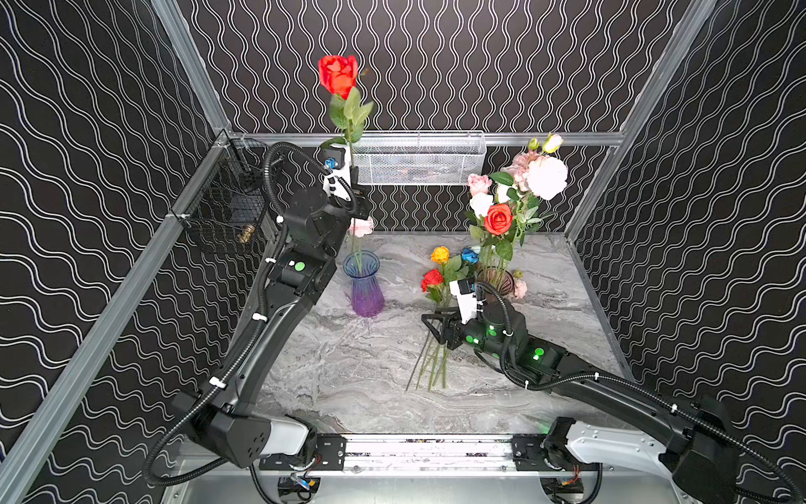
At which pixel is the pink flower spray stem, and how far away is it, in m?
(504, 206), 0.635 m
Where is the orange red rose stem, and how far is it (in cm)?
(498, 218), 63.6 cm
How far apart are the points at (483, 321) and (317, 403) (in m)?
0.54
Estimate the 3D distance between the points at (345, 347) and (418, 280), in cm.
32.9
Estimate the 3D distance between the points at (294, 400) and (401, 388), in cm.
28.7
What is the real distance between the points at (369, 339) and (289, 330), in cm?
50.0
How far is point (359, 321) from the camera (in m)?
0.98
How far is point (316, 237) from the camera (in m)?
0.48
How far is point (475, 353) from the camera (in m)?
0.66
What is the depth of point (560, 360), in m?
0.54
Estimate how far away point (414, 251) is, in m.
1.16
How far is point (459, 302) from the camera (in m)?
0.65
